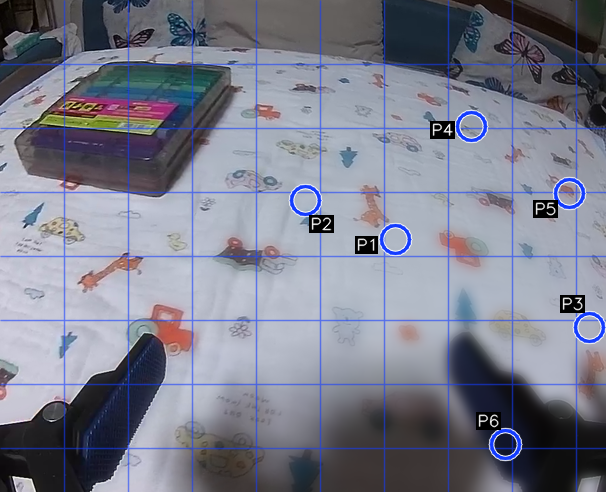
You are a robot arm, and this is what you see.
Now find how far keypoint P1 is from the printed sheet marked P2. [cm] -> 8.1 cm
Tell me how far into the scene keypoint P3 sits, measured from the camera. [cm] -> 22.7 cm
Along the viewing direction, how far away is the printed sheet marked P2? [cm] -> 30.0 cm
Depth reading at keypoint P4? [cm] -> 42.3 cm
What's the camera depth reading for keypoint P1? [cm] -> 27.6 cm
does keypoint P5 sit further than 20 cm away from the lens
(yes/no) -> Yes
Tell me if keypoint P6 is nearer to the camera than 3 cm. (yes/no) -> No
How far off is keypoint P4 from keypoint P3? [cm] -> 30.2 cm
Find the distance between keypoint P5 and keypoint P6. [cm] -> 41.1 cm
